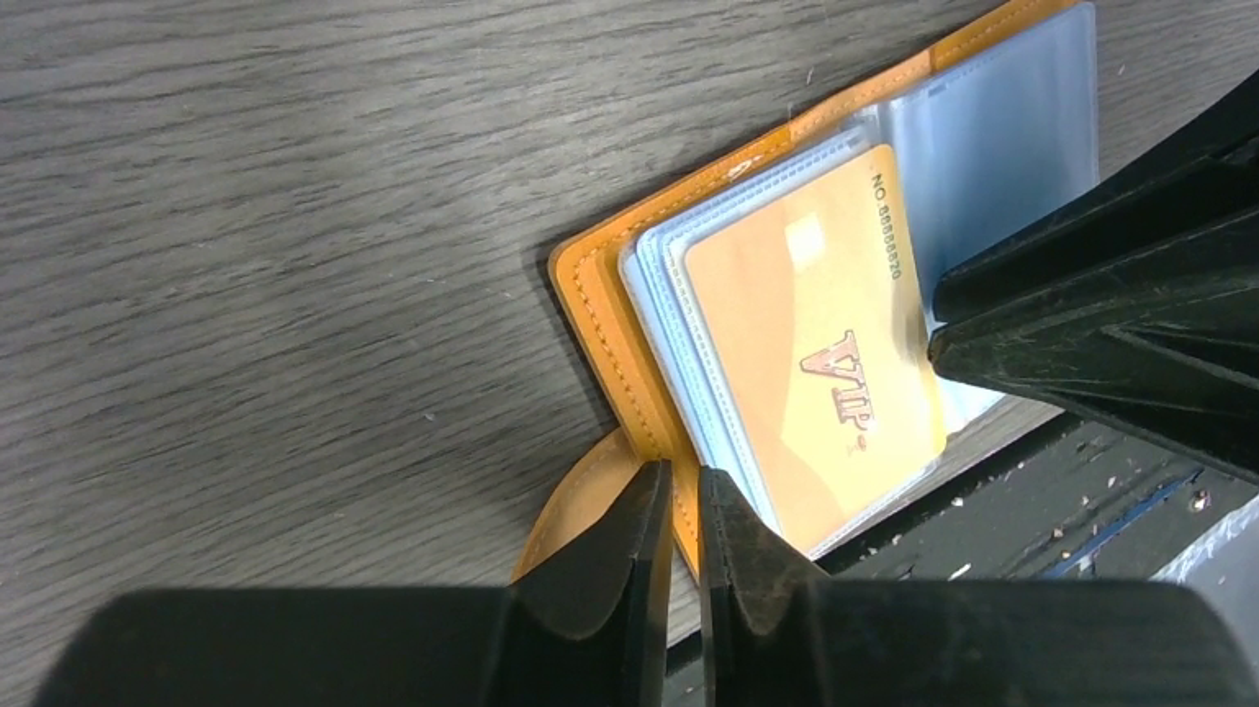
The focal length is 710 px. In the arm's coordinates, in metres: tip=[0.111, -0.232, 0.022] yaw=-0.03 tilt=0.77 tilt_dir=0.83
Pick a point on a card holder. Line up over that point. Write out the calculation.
Card holder: at (585, 277)
Going straight down, the gripper lands at: (652, 462)
Error right in the picture: about -0.016 m
Error up in the picture: about 0.044 m
Picture right, in the arm's axes = (cos(yaw), sin(yaw)) = (cos(-0.03), sin(-0.03)) = (1.000, -0.030)
Picture up, in the arm's axes = (-sin(yaw), cos(yaw)) = (0.030, 1.000)
Move = error right * picture right + error up * picture up = -0.016 * (1.000, -0.030) + 0.044 * (0.030, 1.000) = (-0.015, 0.044) m
New position = tip + move = (0.111, -0.232) + (-0.015, 0.044) = (0.096, -0.188) m
Distance to move = sqrt((-0.015)^2 + 0.044^2) = 0.046 m
Lined up before moving (within 0.02 m)? 0.046 >= 0.02, so no
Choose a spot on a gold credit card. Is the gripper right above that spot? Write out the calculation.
Gold credit card: at (803, 277)
Going straight down, the gripper lands at: (652, 462)
Error right in the picture: about 0.030 m
Error up in the picture: about 0.041 m
Picture right, in the arm's axes = (cos(yaw), sin(yaw)) = (cos(-0.03), sin(-0.03)) = (1.000, -0.030)
Picture up, in the arm's axes = (-sin(yaw), cos(yaw)) = (0.030, 1.000)
Move = error right * picture right + error up * picture up = 0.030 * (1.000, -0.030) + 0.041 * (0.030, 1.000) = (0.031, 0.040) m
New position = tip + move = (0.111, -0.232) + (0.031, 0.040) = (0.142, -0.192) m
Distance to move = sqrt(0.031^2 + 0.040^2) = 0.051 m
Lined up (within 0.02 m)? 0.051 >= 0.02, so no
